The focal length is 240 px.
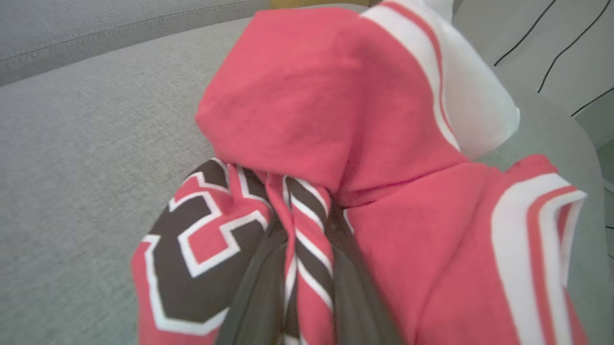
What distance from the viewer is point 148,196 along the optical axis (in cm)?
12.0

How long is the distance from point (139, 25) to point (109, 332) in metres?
0.415

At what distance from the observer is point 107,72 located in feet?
0.599

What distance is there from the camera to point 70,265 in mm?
95

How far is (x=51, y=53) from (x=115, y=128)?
268 millimetres

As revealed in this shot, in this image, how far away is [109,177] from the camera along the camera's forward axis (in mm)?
122

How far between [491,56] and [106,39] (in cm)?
108.5

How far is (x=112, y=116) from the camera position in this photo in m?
0.149

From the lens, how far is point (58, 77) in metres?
0.171

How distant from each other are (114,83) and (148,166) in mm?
97

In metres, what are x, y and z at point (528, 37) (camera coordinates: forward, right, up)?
(0.723, 0.725, 0.479)

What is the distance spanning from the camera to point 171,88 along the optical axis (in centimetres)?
17.6

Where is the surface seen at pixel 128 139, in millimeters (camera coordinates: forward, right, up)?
(139, -108, 26)

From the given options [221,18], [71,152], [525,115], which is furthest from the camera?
[221,18]

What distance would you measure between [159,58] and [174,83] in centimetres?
5.1

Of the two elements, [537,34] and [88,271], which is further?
[537,34]

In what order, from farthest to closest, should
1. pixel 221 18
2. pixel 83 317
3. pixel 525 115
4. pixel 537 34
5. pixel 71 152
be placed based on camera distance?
1. pixel 537 34
2. pixel 221 18
3. pixel 525 115
4. pixel 71 152
5. pixel 83 317

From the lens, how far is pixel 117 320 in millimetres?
88

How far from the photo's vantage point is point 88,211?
0.110 meters

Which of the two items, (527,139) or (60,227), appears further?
(527,139)

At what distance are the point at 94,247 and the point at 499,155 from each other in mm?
310

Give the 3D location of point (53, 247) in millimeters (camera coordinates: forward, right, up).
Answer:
(97, -112, -28)

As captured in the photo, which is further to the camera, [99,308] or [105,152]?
[105,152]
